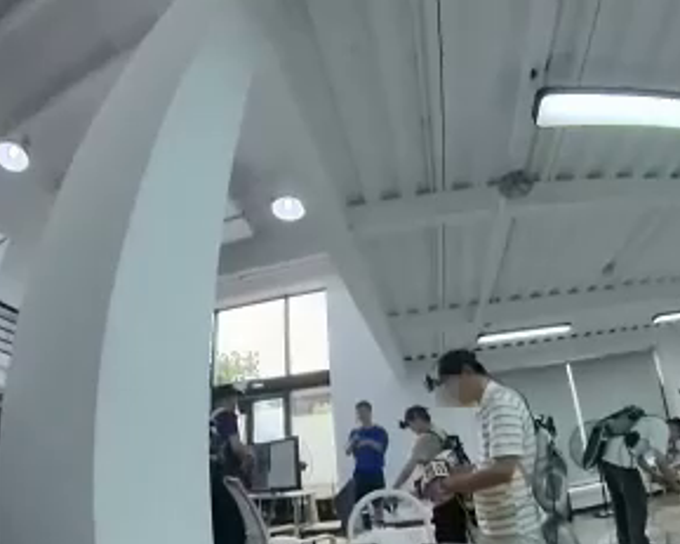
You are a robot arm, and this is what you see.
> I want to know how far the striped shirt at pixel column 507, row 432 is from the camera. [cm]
about 118.8 cm
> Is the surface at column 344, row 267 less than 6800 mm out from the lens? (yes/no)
yes
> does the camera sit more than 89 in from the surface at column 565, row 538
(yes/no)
no
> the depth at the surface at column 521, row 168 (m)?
about 2.226 m
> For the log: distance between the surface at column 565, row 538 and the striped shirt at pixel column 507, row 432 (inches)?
about 22.7 in
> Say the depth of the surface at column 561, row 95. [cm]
about 139.9 cm
